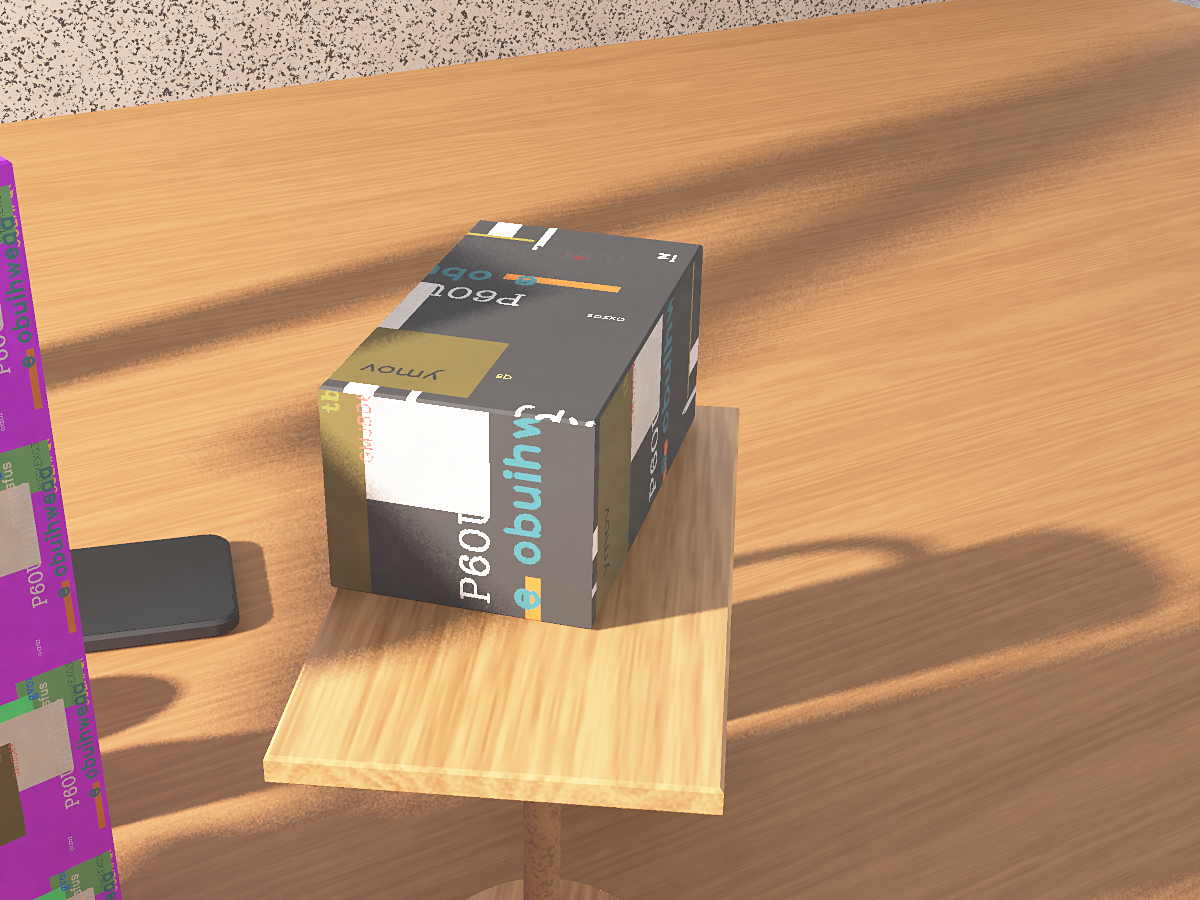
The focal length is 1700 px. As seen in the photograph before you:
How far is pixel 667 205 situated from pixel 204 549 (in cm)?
53.4

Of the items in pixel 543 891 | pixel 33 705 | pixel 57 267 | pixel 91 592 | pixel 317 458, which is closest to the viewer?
pixel 33 705

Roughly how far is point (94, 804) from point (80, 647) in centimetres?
5.5

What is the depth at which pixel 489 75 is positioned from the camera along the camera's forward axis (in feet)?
4.848

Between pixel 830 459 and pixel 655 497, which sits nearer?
pixel 655 497

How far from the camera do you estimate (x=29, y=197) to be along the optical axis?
1.183 metres

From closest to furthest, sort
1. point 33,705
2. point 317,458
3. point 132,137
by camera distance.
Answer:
1. point 33,705
2. point 317,458
3. point 132,137

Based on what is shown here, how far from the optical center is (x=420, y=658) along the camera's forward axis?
426 millimetres

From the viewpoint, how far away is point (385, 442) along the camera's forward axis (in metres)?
0.428

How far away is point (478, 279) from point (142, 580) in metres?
0.312

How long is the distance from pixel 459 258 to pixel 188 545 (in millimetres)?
310

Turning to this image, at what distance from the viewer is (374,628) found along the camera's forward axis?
43.8cm

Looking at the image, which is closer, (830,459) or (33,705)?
(33,705)

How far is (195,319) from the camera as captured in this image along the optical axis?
3.288 feet

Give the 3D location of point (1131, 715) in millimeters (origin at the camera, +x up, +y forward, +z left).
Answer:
(-106, 675, -211)

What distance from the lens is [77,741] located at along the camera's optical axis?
19.28 inches

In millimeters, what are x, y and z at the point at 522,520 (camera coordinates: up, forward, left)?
(-18, 428, 20)

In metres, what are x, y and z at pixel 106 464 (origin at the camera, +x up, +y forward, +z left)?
(-0.007, 0.843, 0.245)

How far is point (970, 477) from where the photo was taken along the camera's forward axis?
2.780 ft

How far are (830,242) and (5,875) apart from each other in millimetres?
767

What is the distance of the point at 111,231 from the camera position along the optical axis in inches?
44.38

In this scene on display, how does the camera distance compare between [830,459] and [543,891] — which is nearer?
[543,891]

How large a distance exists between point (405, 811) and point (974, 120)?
0.946 m
